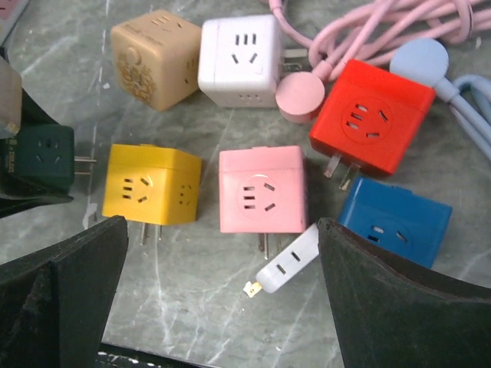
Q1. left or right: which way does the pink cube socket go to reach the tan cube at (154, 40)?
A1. left

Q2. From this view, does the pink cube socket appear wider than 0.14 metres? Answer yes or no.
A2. no

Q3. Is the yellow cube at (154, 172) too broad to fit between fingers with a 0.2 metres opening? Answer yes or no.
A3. no

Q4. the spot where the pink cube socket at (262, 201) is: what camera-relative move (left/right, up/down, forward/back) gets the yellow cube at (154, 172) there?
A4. right: 0.080 metres, down: 0.020 metres and back: 0.025 metres

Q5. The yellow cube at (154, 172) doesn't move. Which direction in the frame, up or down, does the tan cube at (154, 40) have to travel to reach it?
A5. down

